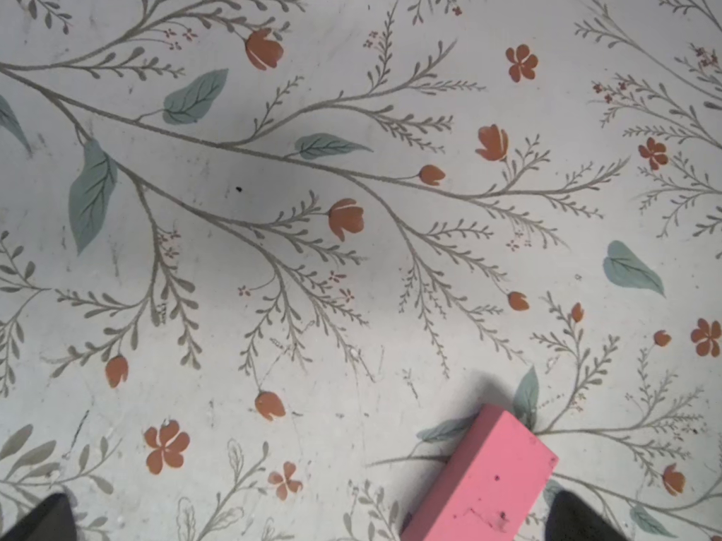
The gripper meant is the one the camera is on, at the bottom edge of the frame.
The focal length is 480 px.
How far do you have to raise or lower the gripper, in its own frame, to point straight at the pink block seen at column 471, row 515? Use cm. 7.0 down
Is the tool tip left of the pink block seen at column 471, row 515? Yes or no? yes
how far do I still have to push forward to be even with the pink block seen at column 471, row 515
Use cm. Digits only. 5.2
